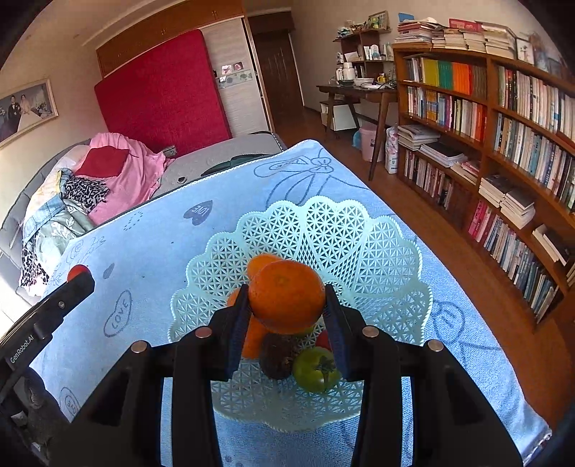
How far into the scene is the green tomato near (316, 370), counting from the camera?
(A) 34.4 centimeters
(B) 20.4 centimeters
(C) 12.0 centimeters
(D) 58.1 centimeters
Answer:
(C) 12.0 centimeters
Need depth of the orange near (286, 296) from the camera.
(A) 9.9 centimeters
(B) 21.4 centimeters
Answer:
(A) 9.9 centimeters
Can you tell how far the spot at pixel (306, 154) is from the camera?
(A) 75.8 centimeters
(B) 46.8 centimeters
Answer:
(B) 46.8 centimeters
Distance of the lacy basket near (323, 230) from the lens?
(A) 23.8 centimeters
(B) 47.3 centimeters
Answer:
(A) 23.8 centimeters
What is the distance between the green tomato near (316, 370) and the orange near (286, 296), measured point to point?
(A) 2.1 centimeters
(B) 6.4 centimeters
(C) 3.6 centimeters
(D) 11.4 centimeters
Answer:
(B) 6.4 centimeters
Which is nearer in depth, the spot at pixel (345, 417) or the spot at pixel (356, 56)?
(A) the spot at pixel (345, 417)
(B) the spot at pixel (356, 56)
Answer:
(A) the spot at pixel (345, 417)
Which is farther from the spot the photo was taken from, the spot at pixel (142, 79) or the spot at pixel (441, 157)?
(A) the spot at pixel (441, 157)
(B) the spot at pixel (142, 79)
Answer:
(B) the spot at pixel (142, 79)
